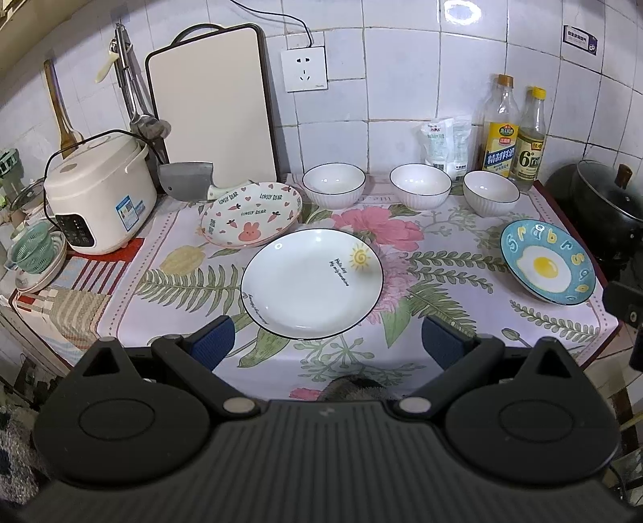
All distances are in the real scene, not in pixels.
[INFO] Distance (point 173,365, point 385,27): 63 cm.
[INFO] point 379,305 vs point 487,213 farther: Point 487,213.
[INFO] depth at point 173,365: 8 cm.
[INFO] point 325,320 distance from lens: 41 cm.
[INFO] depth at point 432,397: 6 cm.
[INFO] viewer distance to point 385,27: 46 cm.
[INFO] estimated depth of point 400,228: 54 cm.
